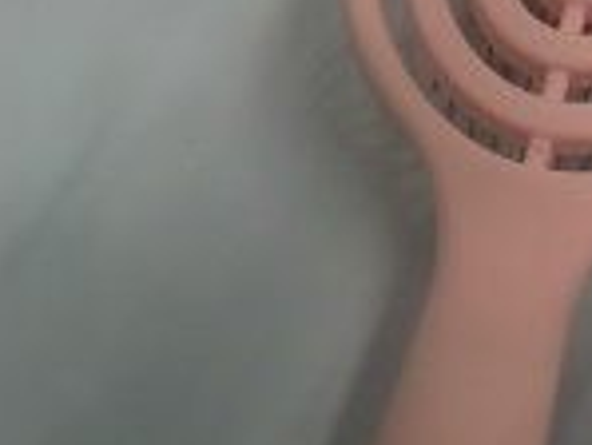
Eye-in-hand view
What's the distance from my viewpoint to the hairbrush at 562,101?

About 12.2cm.

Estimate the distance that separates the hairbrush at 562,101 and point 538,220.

About 1.7cm.

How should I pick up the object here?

Grip it across the smooth handle, away from the slotted head.

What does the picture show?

A blurry close-up shows part of a pink vented hairbrush lying on a pale grey-green surface.

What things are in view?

A pink hairbrush and the plain pale surface beneath it are in view.

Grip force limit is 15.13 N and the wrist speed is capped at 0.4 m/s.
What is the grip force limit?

The grip force limit is 15.13 N.

